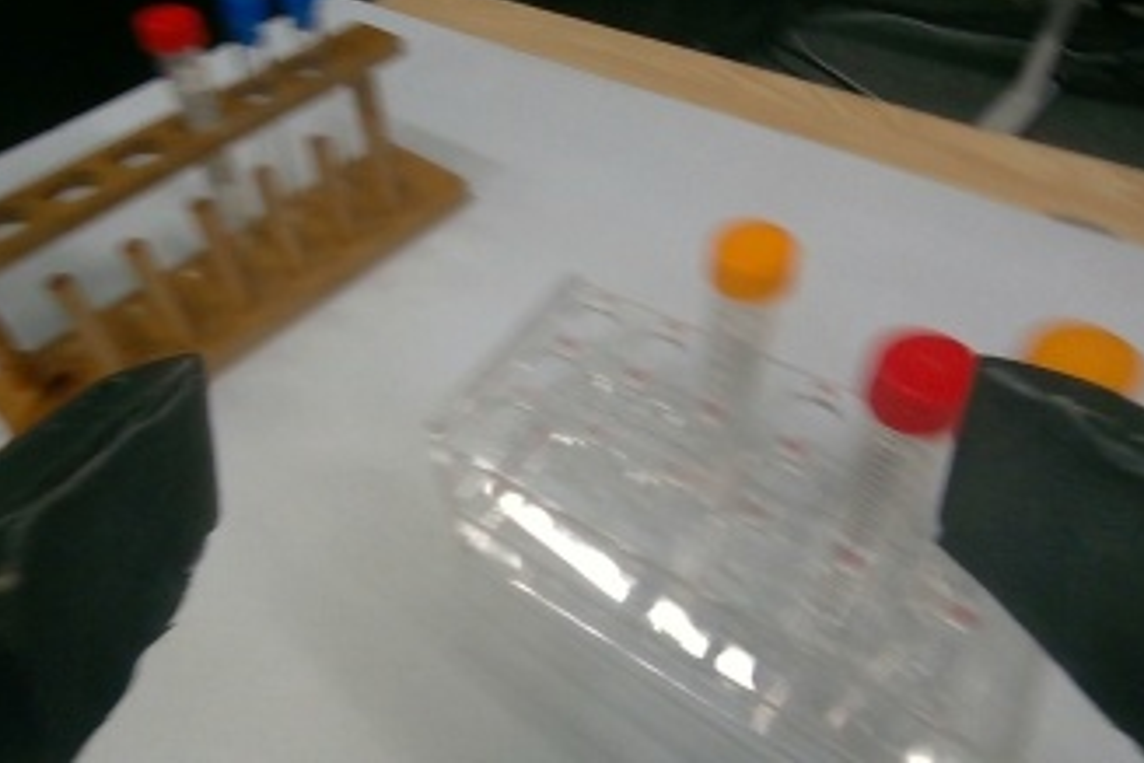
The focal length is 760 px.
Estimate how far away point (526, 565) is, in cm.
26.1
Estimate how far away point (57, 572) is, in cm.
6.0
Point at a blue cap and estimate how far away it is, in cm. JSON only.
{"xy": [239, 1], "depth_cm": 32.0}
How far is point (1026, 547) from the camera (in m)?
0.077
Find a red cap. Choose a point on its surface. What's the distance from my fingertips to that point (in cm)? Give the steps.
Where the fingertips would meet: at (559, 386), depth ~ 11.2 cm
Red cap: at (918, 386), depth ~ 14.7 cm
Forward = object depth - fingertip depth = 14.7 - 11.2 = 3.5 cm
Right of the fingertips ~ 7.2 cm
Down from the fingertips ~ 0.2 cm
Straight-line distance = sqrt(forward**2 + right**2 + down**2) = sqrt(3.5**2 + 7.2**2 + 0.2**2) = 8.0 cm
